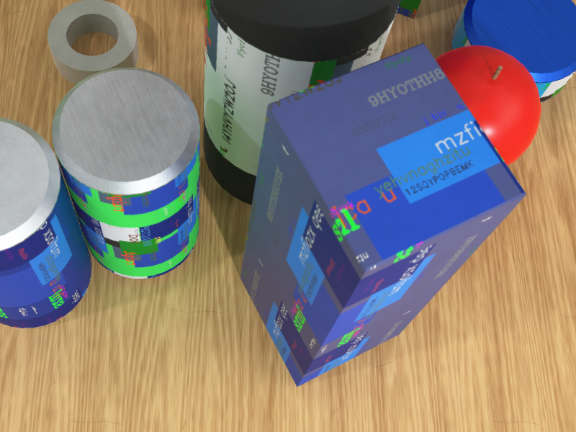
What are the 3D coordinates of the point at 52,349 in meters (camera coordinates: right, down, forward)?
(-0.129, 0.073, 0.428)

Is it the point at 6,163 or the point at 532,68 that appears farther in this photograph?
the point at 532,68

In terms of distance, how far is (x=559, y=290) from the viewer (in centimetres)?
47.5

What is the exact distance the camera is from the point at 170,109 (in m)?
0.356

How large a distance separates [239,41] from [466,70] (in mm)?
164

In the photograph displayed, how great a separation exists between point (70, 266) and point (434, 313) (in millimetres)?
209

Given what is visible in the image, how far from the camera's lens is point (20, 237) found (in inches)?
12.88

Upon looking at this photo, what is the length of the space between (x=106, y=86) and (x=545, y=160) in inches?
11.63

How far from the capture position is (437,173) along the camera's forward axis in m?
0.276

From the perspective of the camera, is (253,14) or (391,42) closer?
(253,14)

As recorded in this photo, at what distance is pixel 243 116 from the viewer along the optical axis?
1.275 ft

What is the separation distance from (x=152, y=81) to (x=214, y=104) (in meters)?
0.052

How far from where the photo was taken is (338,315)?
307mm

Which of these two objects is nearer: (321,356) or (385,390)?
(321,356)

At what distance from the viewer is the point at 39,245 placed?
1.126 ft

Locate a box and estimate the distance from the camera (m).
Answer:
(366, 207), 0.268 m

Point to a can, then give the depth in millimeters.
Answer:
(132, 168), 342 millimeters

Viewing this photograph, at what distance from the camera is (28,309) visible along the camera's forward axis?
398 millimetres

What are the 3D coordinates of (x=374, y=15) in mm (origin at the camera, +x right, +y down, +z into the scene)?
(35, -82, 319)
